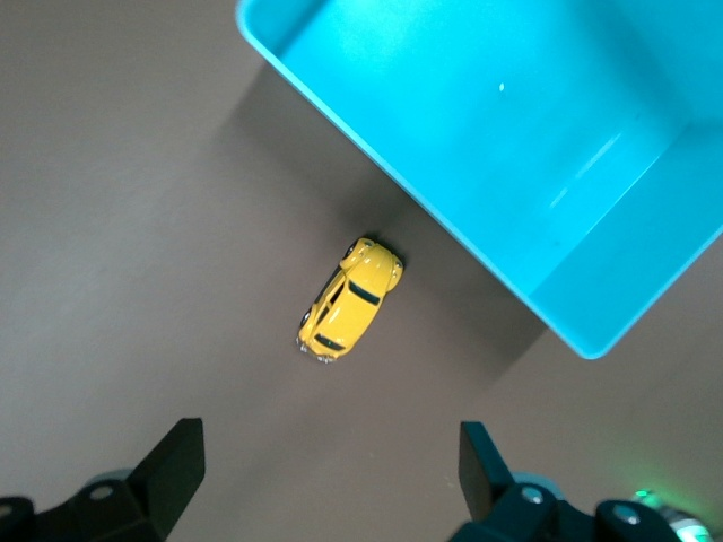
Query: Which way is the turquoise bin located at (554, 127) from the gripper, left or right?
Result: Right.
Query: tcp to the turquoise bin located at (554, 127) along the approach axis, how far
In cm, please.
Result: 22.0 cm.
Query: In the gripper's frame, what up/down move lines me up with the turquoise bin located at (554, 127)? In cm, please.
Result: Up by 15.8 cm.
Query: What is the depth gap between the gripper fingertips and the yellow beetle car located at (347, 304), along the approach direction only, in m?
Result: 0.182 m.
